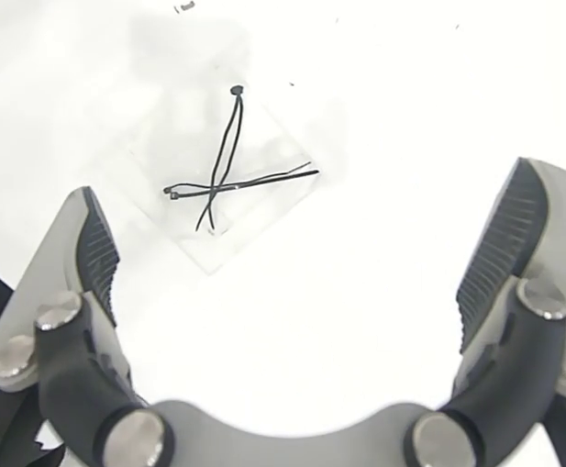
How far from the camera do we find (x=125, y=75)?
9.30 inches

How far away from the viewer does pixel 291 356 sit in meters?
0.329

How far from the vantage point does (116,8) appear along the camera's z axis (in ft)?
0.721

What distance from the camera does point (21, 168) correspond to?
0.256 metres

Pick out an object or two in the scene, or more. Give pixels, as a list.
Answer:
- small clear square sheet (260, 220)

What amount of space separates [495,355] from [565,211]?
0.119 feet

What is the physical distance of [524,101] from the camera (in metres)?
0.255

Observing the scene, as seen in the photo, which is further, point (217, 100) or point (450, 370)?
point (450, 370)

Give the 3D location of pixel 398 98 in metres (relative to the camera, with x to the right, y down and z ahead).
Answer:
(0.075, -0.088, 0.251)

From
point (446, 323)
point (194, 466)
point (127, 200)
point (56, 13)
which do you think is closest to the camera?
point (194, 466)

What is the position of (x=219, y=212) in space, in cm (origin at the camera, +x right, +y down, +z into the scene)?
(-4.2, -1.7, 27.7)

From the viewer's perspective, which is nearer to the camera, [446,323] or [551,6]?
[551,6]

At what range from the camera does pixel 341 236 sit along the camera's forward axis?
28.9cm

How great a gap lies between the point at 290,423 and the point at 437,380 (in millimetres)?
120

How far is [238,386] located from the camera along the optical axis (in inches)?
13.28

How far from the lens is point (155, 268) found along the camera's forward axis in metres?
0.292

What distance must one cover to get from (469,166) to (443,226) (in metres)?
0.046

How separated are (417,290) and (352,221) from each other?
0.076 meters
